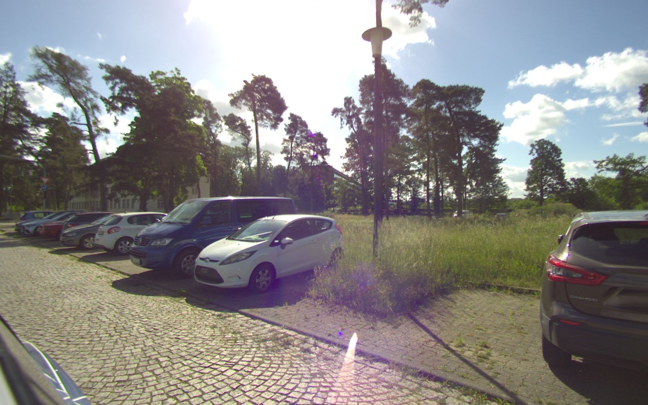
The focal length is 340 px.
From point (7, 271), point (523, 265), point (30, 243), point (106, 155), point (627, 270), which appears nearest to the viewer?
point (627, 270)

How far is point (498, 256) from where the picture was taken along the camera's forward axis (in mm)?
7993

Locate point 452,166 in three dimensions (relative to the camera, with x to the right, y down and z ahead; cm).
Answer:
(2154, -543, 5417)

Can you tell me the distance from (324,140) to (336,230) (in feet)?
204

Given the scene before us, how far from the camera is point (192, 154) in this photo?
1226 inches

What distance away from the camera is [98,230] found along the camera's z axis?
1219cm

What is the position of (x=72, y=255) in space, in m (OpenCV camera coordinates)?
(-9.31, 1.99, 12.72)

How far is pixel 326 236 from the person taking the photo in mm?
8164

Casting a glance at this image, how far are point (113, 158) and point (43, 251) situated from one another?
1823 cm

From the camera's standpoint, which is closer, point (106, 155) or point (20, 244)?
point (20, 244)

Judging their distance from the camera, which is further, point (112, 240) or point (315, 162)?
point (315, 162)

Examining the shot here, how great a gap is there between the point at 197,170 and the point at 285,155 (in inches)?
1188

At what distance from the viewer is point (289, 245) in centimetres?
701

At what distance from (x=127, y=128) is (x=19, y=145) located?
30539mm

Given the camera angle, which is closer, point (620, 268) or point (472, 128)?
point (620, 268)

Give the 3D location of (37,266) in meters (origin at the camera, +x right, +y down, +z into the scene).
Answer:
(-8.09, 1.83, 9.67)

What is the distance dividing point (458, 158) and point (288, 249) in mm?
44895

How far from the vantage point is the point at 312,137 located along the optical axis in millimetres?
73386

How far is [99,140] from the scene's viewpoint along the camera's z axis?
140 ft

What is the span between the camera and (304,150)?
7478 cm

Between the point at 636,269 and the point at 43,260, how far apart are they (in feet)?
47.6

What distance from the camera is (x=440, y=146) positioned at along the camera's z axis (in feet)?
176

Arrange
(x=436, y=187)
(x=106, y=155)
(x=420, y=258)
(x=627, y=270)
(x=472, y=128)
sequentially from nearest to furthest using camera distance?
(x=627, y=270) < (x=420, y=258) < (x=106, y=155) < (x=472, y=128) < (x=436, y=187)
